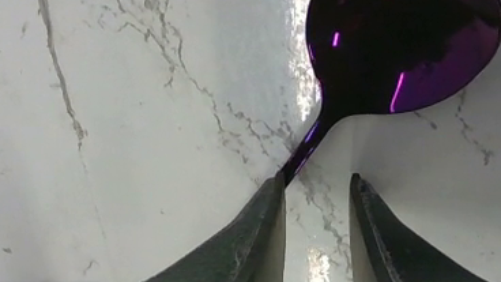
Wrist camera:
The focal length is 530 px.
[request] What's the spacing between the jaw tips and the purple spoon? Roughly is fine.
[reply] approximately 56mm
